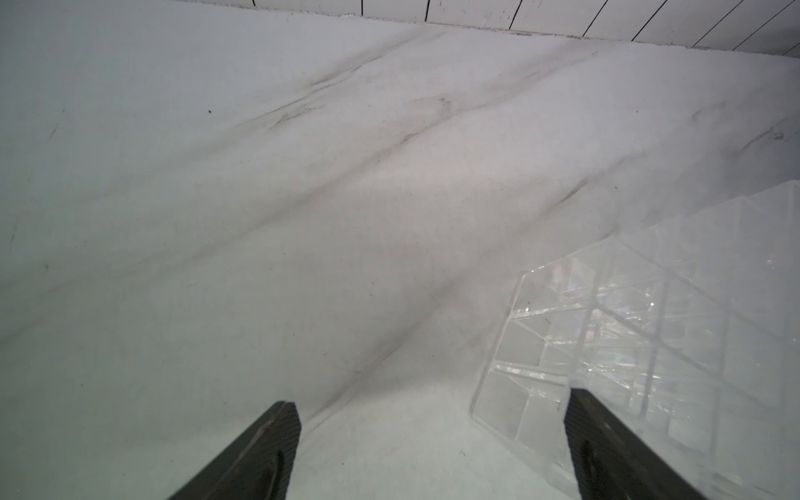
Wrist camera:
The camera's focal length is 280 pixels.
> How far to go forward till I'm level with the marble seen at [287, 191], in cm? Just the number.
9
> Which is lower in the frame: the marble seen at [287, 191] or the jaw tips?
the jaw tips
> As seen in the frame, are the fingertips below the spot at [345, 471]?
no
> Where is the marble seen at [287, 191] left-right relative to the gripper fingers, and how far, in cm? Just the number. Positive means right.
-7
